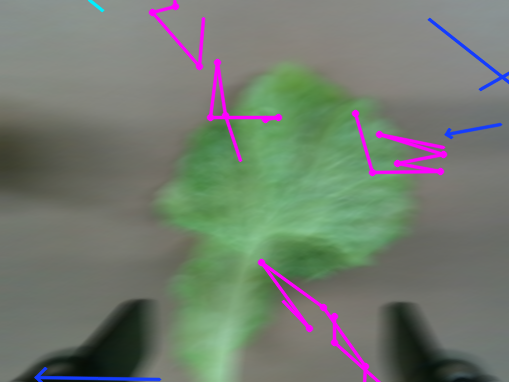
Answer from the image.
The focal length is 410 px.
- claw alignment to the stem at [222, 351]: left 3 cm; down 4 cm
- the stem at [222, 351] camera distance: 20 cm
